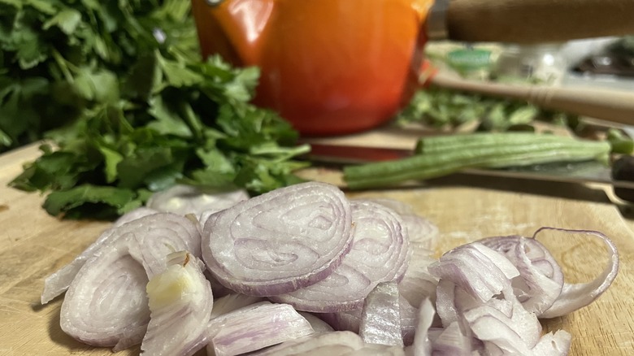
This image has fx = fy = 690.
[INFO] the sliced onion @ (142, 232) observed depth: 185 mm
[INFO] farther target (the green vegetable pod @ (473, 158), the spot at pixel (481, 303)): The green vegetable pod @ (473, 158)
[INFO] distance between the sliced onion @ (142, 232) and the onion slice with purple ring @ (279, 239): 37 mm
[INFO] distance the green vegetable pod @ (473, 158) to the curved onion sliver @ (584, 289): 86 mm
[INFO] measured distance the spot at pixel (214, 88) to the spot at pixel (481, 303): 130 mm
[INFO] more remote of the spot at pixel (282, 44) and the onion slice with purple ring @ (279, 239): The spot at pixel (282, 44)
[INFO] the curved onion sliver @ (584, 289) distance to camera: 175 mm
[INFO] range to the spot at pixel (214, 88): 249 mm
